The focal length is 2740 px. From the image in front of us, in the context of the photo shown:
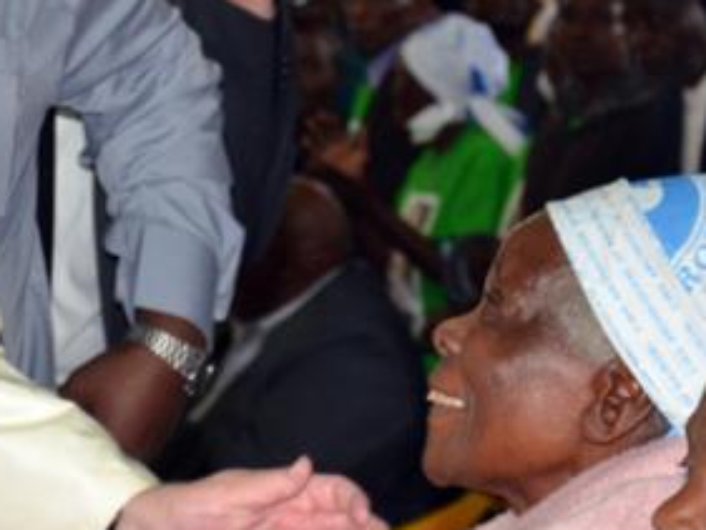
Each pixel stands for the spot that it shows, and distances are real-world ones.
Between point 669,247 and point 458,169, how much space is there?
16.8 ft

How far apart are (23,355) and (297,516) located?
77 cm

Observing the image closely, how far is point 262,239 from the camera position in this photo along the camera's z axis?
14.7 feet

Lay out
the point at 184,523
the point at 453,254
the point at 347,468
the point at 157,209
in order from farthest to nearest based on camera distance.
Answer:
the point at 453,254 > the point at 347,468 > the point at 157,209 > the point at 184,523

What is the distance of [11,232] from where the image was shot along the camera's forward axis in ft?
12.7

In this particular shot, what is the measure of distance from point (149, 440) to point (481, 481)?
874 millimetres

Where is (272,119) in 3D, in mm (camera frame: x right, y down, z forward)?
(-129, -233, 4389)

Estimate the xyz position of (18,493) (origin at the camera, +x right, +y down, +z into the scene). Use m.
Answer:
(-0.41, 0.28, 3.35)

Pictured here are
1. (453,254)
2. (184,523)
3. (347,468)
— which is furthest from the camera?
(453,254)

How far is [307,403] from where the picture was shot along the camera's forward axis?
6.04 metres

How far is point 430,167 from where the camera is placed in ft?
27.3

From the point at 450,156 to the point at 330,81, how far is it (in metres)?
0.43

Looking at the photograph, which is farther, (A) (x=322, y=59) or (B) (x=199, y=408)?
(A) (x=322, y=59)

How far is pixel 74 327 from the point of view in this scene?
14.1 feet

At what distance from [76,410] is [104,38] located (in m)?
0.77

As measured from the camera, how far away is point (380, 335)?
613 cm

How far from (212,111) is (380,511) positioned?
1.96 m

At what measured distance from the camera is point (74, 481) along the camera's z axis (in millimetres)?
3343

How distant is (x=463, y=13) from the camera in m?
9.79

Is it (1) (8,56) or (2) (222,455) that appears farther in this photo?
(2) (222,455)

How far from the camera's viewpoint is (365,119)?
936cm

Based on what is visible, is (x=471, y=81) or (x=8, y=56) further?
(x=471, y=81)

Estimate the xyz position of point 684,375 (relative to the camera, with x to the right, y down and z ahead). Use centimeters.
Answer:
(37, 12, 309)
